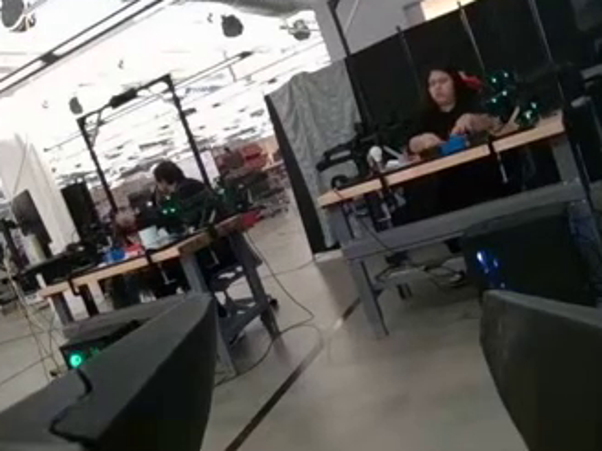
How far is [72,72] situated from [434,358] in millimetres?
3606

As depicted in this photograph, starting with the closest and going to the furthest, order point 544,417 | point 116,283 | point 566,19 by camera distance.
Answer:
point 544,417, point 566,19, point 116,283

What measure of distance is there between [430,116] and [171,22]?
2.33m

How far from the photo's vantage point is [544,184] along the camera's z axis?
2882 millimetres

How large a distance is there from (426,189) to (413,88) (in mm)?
643

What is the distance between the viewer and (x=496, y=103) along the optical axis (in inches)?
117.58

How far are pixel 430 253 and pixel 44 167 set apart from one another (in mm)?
2656

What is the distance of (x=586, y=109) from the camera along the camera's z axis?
9.241 ft

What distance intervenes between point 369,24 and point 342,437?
2433 mm

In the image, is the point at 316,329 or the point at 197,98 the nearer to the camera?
the point at 316,329

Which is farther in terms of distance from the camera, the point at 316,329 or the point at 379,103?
the point at 316,329

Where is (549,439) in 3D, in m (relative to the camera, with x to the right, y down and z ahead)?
(0.036, 0.031, 0.085)

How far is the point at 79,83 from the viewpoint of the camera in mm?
4721

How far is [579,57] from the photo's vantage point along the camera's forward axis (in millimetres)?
2876

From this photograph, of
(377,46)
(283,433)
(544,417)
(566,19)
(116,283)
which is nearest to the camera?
(544,417)

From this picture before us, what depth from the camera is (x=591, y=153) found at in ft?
9.27

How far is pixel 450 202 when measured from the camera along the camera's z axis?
3039 mm

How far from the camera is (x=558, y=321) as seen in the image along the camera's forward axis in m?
0.08

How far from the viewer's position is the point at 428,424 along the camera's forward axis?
88.49 inches

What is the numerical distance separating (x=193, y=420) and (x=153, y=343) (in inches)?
0.61

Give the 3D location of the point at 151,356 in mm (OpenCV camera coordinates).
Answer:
(-20, 17, 78)

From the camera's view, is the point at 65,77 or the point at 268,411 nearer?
the point at 268,411

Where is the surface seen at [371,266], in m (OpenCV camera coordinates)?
(0.408, 0.237, 3.445)
